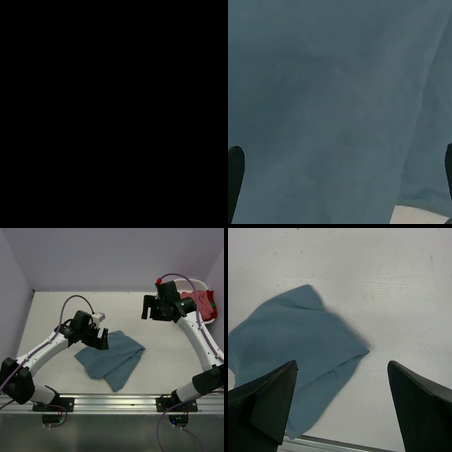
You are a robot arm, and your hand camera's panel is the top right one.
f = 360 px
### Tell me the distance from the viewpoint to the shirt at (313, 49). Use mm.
272 millimetres

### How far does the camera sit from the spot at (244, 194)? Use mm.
263 millimetres

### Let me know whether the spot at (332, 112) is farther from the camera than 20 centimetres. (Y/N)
Y

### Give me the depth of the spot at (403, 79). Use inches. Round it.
12 inches

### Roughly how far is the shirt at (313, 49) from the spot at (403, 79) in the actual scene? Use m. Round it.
0.08 metres

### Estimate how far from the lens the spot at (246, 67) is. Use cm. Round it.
26 centimetres

